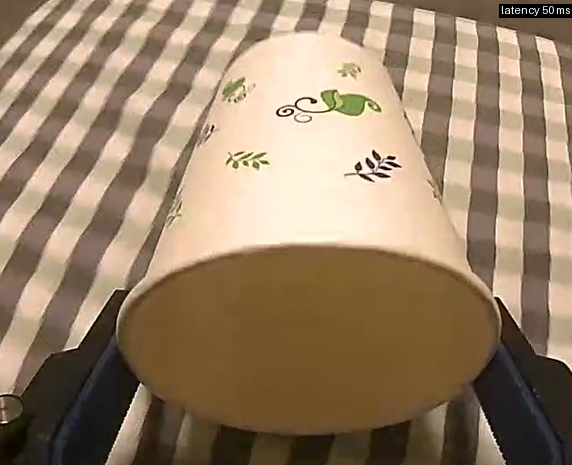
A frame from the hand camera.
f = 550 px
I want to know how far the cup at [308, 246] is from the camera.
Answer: 7.3 cm.
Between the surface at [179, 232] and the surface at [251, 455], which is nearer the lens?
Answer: The surface at [179, 232].
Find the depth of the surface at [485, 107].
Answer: 18.8 cm.
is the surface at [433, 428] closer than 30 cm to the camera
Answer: Yep.
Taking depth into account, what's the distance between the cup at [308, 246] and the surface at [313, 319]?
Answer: 1.4 cm.
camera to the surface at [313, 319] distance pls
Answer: 8.1 cm.
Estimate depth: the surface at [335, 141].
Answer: 9.2 cm.
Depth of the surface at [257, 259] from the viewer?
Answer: 7.4 cm.
